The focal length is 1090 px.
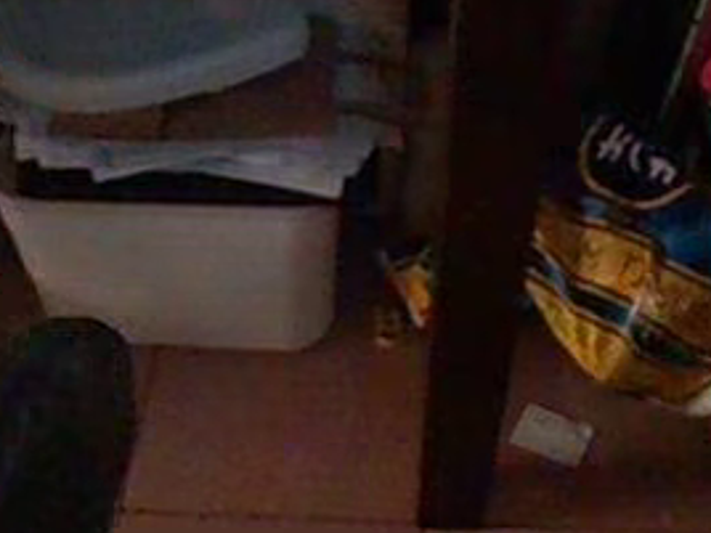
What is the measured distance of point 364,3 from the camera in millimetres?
993

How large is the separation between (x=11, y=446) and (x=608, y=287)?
0.853 m

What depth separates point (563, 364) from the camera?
3.412 feet

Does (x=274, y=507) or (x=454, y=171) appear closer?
(x=454, y=171)

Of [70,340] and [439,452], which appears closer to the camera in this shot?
[70,340]

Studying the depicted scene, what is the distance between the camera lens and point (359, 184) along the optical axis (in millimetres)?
947

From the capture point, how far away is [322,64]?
0.969m

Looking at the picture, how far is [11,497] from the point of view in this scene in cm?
7.2

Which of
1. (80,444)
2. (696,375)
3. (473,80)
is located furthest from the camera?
(696,375)

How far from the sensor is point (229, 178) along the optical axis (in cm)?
91.4

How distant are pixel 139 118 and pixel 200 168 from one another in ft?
0.225

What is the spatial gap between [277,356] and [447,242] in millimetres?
395

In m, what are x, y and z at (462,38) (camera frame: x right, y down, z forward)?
(0.056, -0.120, 0.578)

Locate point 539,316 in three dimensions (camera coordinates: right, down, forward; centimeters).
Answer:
(18.2, 5.0, 108.0)

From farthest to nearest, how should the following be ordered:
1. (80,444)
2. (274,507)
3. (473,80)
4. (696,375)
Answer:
(274,507) > (696,375) > (473,80) > (80,444)

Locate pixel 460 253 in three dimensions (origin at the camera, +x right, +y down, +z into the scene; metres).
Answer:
(0.066, -0.008, 0.702)

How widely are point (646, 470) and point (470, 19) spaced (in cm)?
53.3

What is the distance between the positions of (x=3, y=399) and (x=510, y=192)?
0.595m

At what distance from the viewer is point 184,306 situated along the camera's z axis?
1013 mm

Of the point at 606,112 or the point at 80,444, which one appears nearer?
the point at 80,444

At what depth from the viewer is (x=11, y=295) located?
1114mm

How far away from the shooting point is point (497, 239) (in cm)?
69.3

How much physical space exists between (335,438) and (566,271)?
10.09 inches
